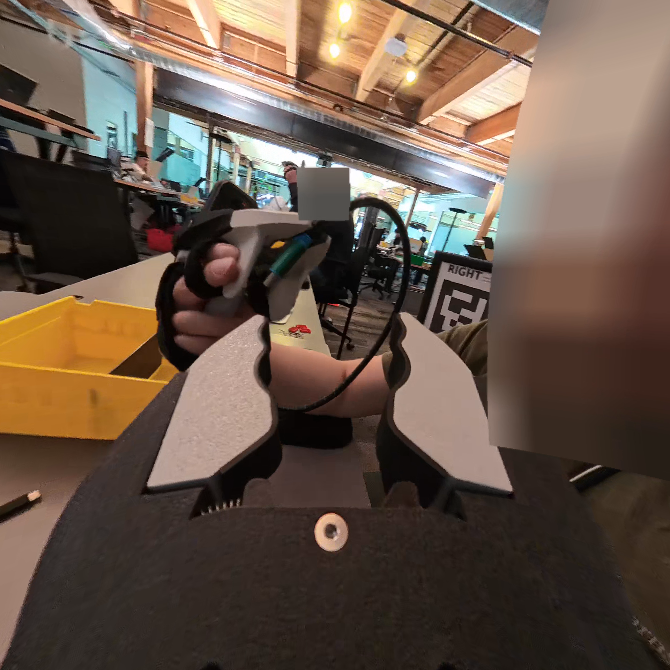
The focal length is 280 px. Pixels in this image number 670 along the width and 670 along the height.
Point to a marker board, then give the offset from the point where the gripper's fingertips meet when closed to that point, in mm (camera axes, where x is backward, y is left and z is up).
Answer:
(460,293), offset (-592, -331, 99)

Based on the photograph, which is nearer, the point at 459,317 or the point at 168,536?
the point at 168,536

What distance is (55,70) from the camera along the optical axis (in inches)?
173.69

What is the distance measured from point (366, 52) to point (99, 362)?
5.725 m

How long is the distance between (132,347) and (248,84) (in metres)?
5.989

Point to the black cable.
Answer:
(406, 272)

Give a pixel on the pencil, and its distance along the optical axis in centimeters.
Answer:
(18, 502), 26.0 centimeters

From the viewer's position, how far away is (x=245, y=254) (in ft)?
0.583

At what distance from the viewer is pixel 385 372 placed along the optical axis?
43.5cm

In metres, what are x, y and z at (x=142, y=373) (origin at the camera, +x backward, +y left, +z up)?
(-0.438, 0.300, -0.060)

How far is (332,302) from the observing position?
2.228 m

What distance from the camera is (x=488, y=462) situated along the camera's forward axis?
6.5cm

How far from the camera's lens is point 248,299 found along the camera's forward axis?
22.5cm

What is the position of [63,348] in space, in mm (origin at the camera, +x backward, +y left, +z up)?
(-451, 435, -22)

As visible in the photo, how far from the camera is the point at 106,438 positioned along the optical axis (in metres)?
0.346

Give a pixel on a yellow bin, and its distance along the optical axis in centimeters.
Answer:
[54,380], 29.9 centimeters

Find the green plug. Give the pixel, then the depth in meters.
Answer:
(290, 259), 0.175 meters

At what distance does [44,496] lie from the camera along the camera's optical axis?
0.276m

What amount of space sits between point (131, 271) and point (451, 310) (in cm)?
112.2

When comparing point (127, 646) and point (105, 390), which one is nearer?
point (127, 646)

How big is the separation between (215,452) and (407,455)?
4.6 cm
